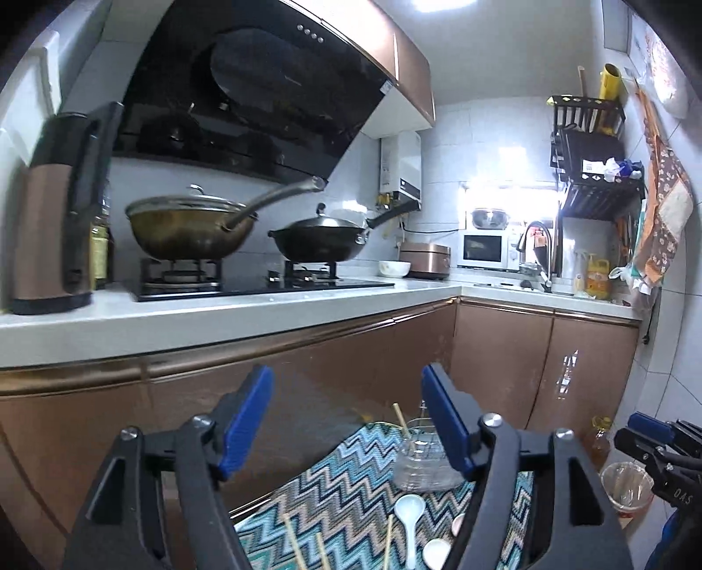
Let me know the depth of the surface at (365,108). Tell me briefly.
34.8 inches, roughly.
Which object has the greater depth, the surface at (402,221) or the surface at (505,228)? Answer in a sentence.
The surface at (402,221) is further.
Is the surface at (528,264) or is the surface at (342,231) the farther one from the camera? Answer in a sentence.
The farther one is the surface at (528,264).
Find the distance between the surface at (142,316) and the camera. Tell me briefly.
Around 9.3 inches.
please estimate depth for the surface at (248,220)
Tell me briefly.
Approximately 21.8 inches.
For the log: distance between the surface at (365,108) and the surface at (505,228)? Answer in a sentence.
My estimate is 44.2 inches.
